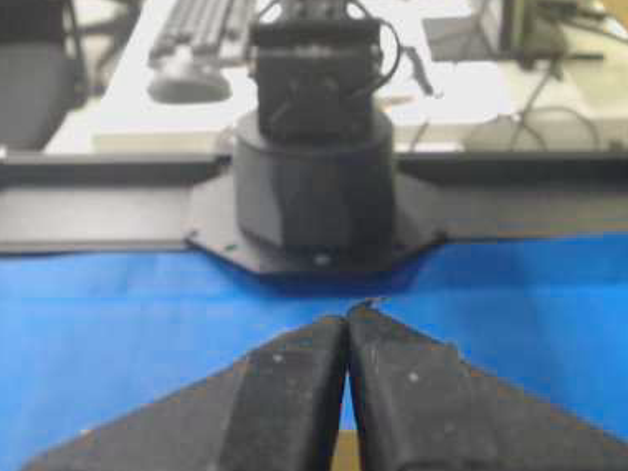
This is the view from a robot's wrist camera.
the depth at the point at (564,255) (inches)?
23.7
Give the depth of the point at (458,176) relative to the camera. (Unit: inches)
28.4
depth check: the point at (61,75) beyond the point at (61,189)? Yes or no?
yes
